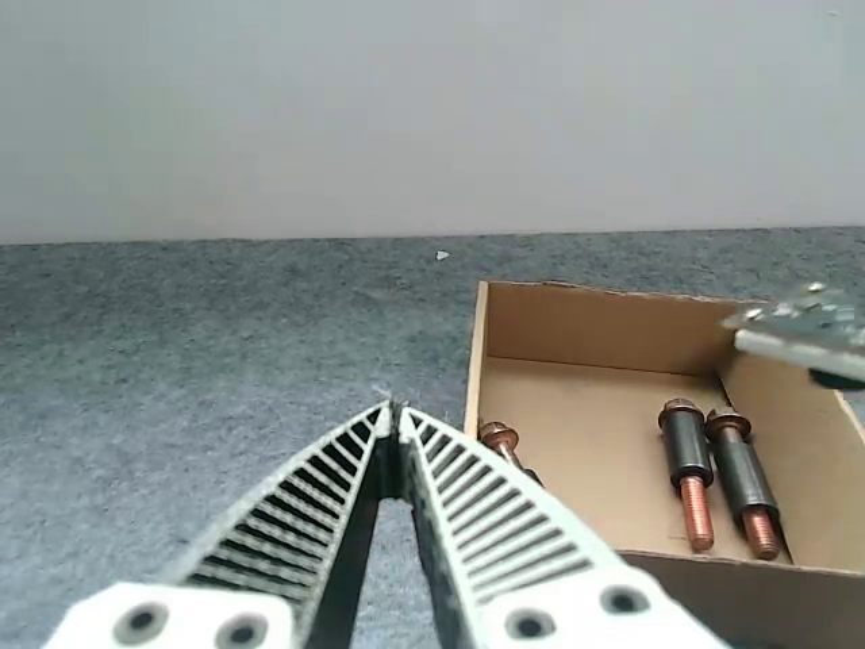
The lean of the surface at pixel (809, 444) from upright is 20 deg.
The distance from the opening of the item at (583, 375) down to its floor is 5.1 cm.
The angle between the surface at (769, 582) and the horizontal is 90 deg.
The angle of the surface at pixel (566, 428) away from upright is 89 deg.
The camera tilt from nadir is 54 deg.
